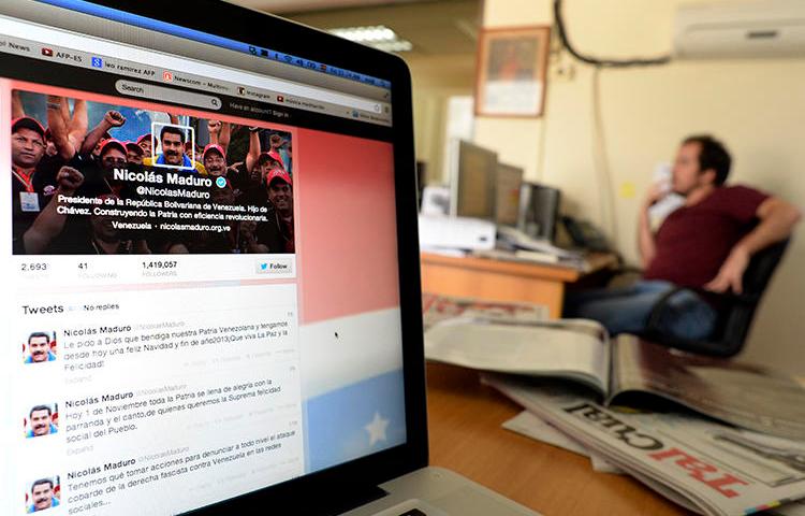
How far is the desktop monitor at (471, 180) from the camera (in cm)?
184.6
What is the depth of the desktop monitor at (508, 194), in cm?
234.2
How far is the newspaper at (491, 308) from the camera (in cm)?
98.3
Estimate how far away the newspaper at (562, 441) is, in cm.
52.2
